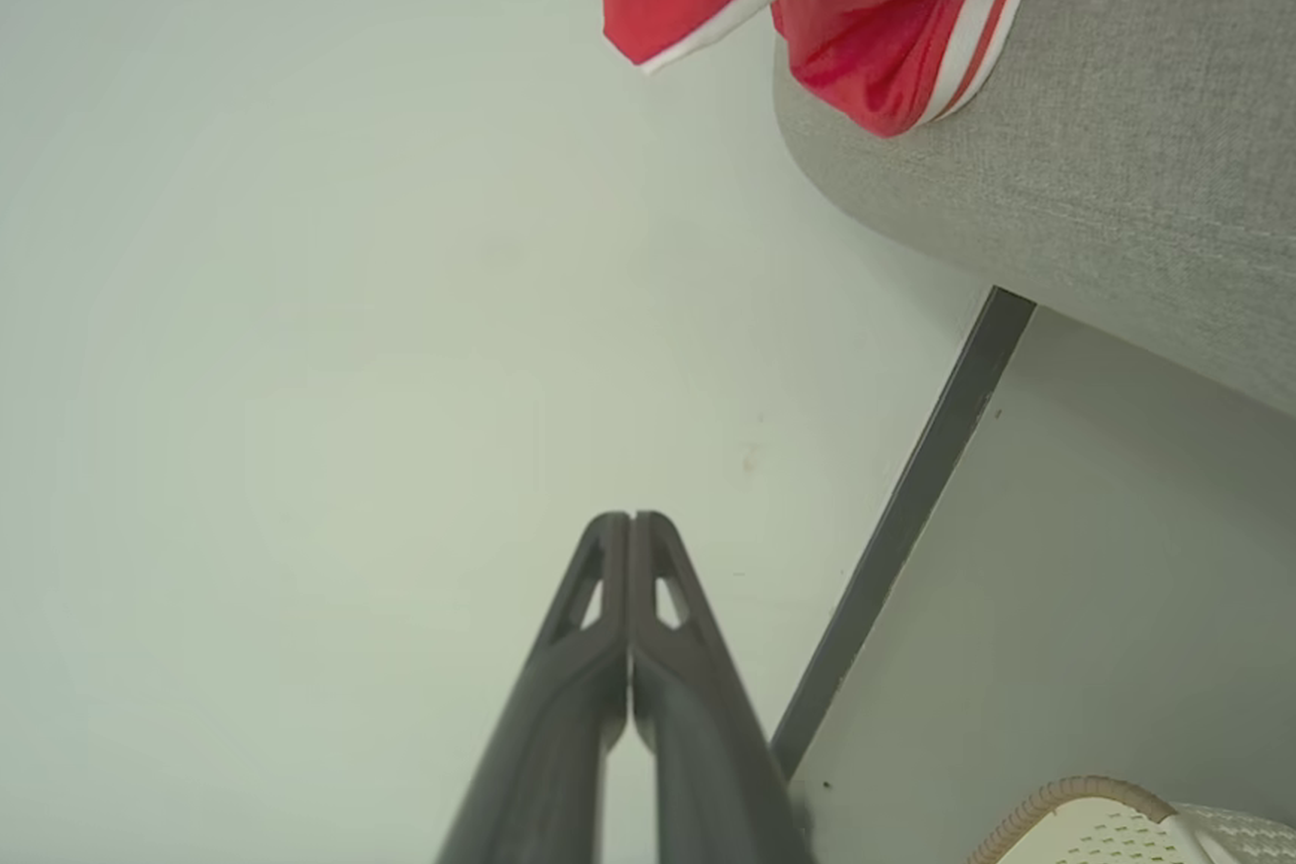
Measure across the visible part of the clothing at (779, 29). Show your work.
Real size: about 12.5 cm
Opposite edges: (603, 29), (1008, 29)
Apparent size = 1008 - 603 = 405 px
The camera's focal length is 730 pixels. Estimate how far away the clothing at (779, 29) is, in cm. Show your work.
Depth = focal length * real size / apparent size = 730 * 12.5 / 405 = 22.5 cm
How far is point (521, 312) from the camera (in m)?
0.564
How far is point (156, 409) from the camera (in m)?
0.549
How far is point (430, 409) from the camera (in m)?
0.591
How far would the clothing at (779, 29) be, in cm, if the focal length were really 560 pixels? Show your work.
Depth = focal length * real size / apparent size = 560 * 12.5 / 405 = 17.3 cm
